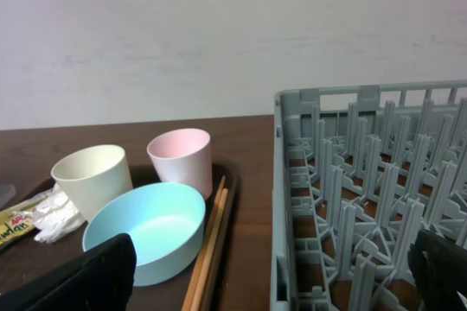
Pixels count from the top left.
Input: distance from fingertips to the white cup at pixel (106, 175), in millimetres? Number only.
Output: 274
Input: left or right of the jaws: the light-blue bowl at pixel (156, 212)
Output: left
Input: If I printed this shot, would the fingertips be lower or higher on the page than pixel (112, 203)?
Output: lower
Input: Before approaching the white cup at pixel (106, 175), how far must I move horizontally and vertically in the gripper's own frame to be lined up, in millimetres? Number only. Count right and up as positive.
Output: [-177, -77]
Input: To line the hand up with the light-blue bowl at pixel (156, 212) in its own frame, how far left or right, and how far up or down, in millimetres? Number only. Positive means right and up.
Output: [-135, -132]
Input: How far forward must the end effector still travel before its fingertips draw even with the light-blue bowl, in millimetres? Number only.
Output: 203
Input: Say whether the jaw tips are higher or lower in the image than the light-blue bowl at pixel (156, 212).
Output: lower
